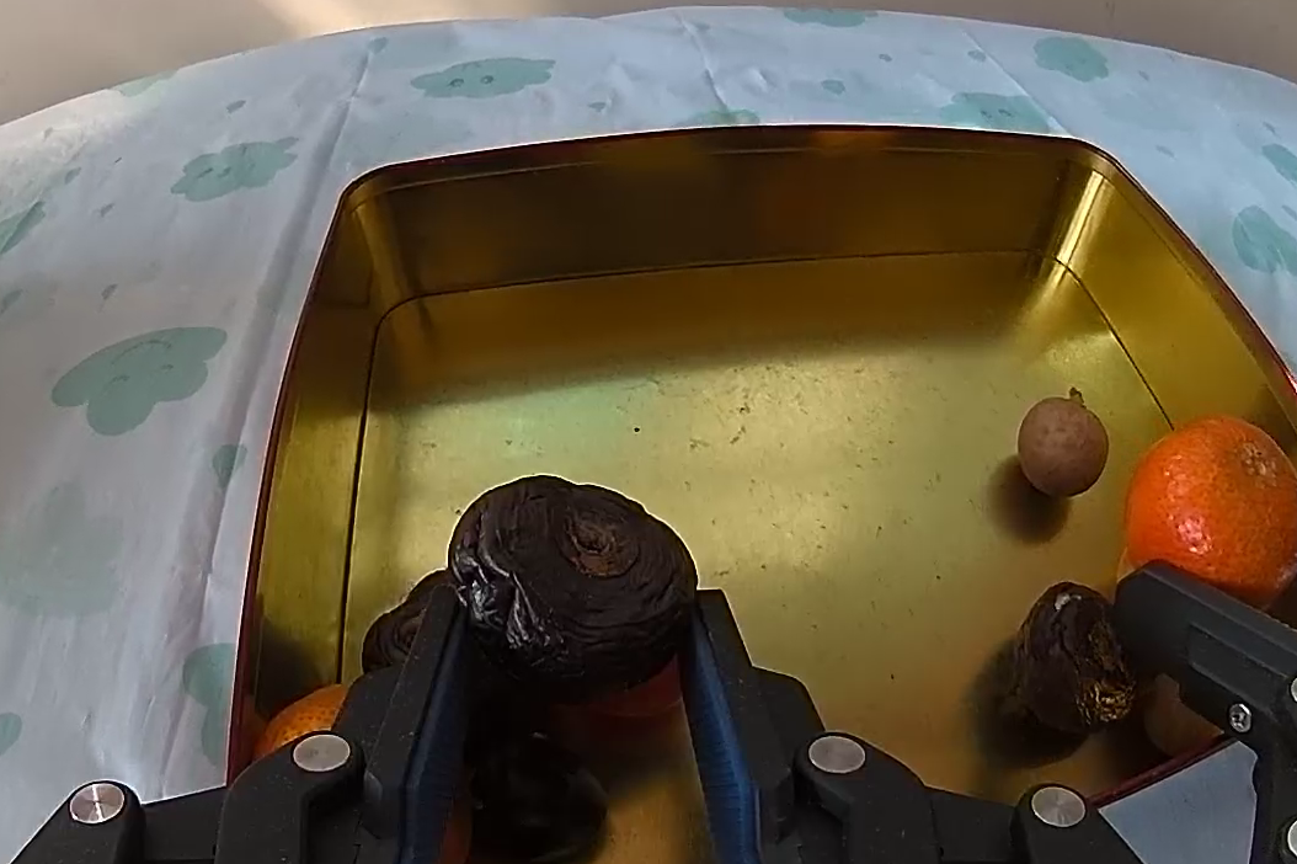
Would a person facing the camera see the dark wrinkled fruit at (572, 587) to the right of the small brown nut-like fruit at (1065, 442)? yes
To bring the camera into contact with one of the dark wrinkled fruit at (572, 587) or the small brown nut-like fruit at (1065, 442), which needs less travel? the dark wrinkled fruit
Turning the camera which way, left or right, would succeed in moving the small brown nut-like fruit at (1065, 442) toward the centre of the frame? right
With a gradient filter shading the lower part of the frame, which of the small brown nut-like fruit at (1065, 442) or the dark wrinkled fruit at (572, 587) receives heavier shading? the dark wrinkled fruit
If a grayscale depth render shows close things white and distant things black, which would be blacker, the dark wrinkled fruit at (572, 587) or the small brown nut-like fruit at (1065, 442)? the small brown nut-like fruit
